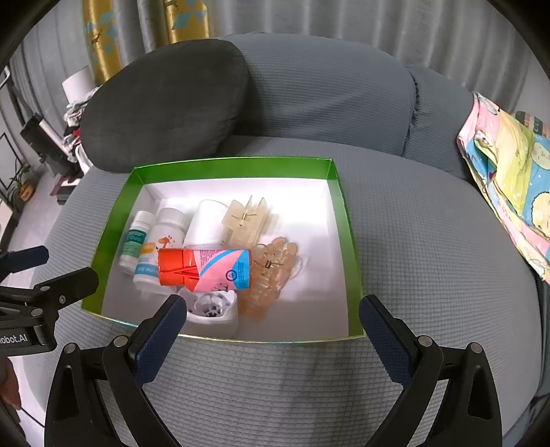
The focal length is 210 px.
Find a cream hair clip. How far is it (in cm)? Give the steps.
Location: (245, 219)
Opposite edges: (222, 220), (264, 223)
Apparent size = sqrt((264 - 222)**2 + (223 - 220)**2) = 42 px
Actual size ~ 4.7 cm
Depth = focal length * actual size / apparent size = 210 * 4.7 / 42 = 23.5 cm
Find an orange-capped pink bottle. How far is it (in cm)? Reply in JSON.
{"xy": [206, 270], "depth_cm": 16.4}
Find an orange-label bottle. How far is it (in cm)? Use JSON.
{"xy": [161, 240], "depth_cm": 20.6}
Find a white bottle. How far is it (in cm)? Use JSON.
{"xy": [206, 224], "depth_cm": 23.3}
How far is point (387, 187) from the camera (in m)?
0.321
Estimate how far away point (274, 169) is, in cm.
25.3
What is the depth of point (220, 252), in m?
0.170
